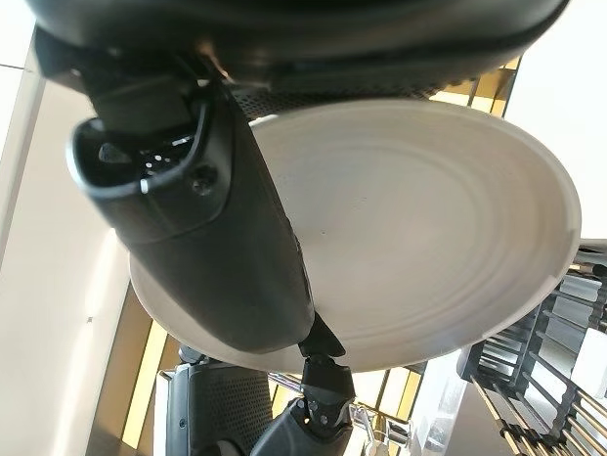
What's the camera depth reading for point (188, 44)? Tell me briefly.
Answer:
Approximately 4.5cm.
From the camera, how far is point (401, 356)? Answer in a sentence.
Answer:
It's 19.2cm away.
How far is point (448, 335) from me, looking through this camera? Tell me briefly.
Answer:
About 18.1cm from the camera.
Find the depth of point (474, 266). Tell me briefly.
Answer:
Around 15.8cm.
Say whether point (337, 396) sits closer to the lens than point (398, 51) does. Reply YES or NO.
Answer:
NO.
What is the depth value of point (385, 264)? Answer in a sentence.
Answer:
It's 17.0cm away.
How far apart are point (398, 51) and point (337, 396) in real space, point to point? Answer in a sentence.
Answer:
It comes to 13.9cm.
